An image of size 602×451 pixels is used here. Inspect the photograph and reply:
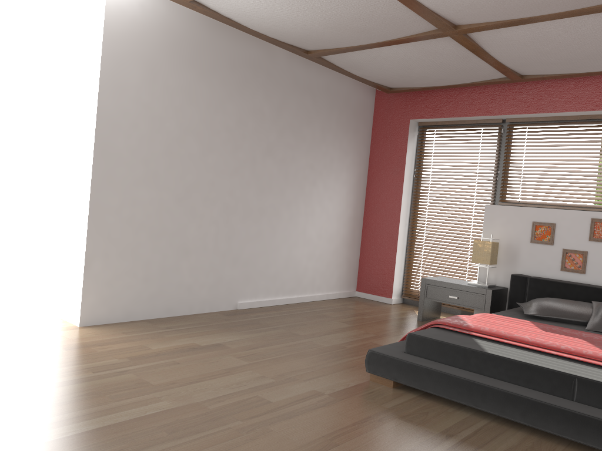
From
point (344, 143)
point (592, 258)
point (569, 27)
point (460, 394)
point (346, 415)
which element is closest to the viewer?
point (346, 415)

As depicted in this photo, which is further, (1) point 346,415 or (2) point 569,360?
(2) point 569,360

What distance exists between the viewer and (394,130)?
5996 millimetres

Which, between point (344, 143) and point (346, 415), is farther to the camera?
point (344, 143)

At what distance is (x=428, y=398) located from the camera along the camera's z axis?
2.90 m

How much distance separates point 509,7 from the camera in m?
3.22

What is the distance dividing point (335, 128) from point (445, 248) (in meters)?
1.78

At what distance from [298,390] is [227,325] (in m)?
1.47

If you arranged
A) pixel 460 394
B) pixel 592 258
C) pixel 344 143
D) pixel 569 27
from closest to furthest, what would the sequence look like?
pixel 460 394, pixel 569 27, pixel 592 258, pixel 344 143

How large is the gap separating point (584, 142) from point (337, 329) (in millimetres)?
2926

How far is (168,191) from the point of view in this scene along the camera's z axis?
13.6ft

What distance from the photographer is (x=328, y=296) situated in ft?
19.1

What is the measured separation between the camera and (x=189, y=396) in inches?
103

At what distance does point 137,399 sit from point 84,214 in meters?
1.69

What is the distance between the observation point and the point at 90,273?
12.2 ft

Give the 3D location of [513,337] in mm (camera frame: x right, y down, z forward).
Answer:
(1247, 657, 3058)

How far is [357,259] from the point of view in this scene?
622 centimetres

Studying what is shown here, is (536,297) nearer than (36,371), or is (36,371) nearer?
(36,371)

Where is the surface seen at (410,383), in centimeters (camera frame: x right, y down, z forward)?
(61, 88, 292)

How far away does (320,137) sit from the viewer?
5.51m

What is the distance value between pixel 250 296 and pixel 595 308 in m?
2.89

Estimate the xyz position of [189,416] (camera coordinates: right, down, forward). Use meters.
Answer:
(-0.50, 0.87, 2.36)

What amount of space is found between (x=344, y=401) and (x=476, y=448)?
0.69m
